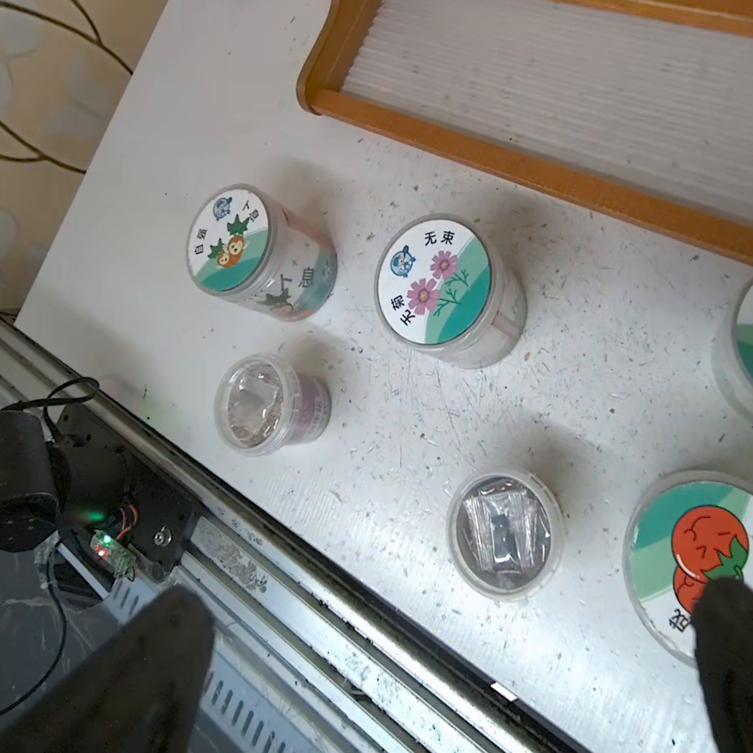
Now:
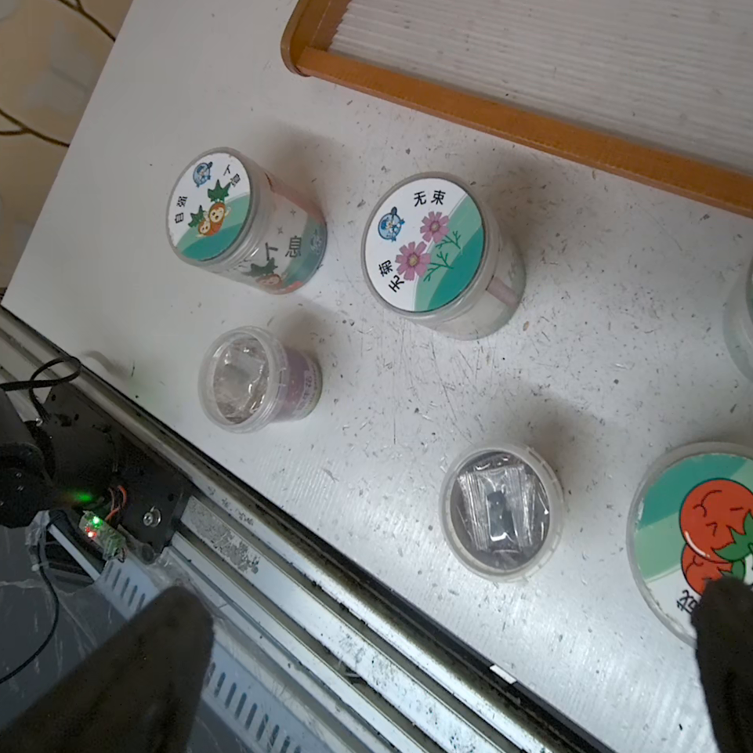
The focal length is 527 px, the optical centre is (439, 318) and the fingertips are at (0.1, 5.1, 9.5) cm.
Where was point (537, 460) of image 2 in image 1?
[538, 485]
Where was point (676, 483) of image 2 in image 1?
[668, 508]
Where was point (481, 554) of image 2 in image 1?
[485, 574]
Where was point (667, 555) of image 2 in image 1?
[661, 577]
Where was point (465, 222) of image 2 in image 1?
[472, 261]
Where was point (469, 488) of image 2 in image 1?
[475, 511]
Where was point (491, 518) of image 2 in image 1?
[496, 541]
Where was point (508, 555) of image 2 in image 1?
[511, 576]
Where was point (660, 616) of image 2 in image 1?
[654, 634]
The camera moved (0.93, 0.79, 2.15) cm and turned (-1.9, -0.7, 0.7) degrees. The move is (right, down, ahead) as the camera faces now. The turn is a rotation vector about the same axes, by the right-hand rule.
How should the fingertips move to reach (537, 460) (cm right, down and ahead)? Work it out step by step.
Same point in image 1: (538, 485)
Lens distortion: small
Corrected for the turn = (538, 485) rotated by (1.9, 0.7, -0.7) degrees = (546, 465)
Disparity in x = 546 - 537 = 9 px, too small to triangulate
Depth ~ 28.7 cm
Right of the camera ~ 5.3 cm
Down from the camera ~ 7.2 cm
From the fingertips = (right, down, depth) - fingertips = (5.3, 7.2, 28.7) - (0.1, 5.1, 9.5) = (5.2, 2.1, 19.2) cm
Between the fingers? no
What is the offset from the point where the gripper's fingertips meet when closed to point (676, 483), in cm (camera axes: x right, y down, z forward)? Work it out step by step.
Same point in image 1: (668, 508)
Lens distortion: small
Corrected for the turn = (668, 508) rotated by (1.9, 0.7, -0.7) degrees = (675, 487)
Disparity in y = 487 - 483 = 4 px, too small to triangulate
Depth ~ 23.7 cm
Right of the camera ~ 10.6 cm
Down from the camera ~ 6.9 cm
From the fingertips = (right, down, depth) - fingertips = (10.6, 6.9, 23.7) - (0.1, 5.1, 9.5) = (10.5, 1.8, 14.2) cm
Between the fingers? no
